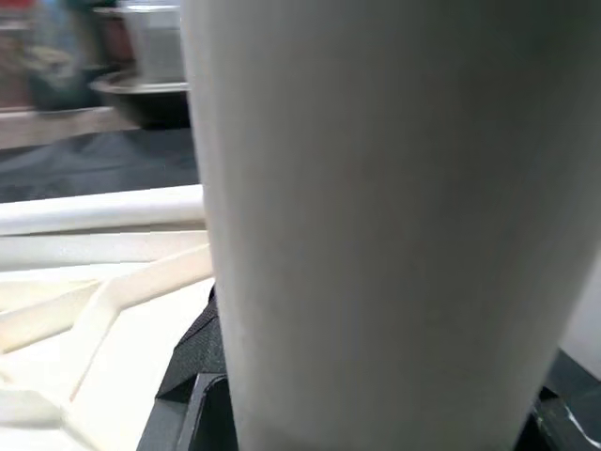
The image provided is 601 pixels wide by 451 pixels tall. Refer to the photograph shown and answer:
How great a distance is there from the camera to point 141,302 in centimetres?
20.7

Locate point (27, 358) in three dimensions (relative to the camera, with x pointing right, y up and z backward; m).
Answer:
(-0.130, -0.065, -0.182)

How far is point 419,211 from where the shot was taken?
42mm

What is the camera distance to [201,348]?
6.8 centimetres

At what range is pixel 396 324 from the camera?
49 millimetres

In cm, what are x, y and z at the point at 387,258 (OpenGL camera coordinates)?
(1.0, -0.4, -4.5)

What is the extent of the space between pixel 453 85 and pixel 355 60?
0.010 metres

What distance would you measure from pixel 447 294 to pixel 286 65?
3.3 centimetres

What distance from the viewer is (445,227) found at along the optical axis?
0.141ft

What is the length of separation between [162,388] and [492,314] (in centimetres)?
5.2

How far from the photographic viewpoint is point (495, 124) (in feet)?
0.128

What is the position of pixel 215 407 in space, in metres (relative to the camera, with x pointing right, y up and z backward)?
(-0.014, -0.030, -0.061)

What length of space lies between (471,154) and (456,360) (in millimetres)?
29

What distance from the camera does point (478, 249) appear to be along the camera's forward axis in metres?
0.044

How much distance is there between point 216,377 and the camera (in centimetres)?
6.2

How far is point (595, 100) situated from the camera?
0.129ft
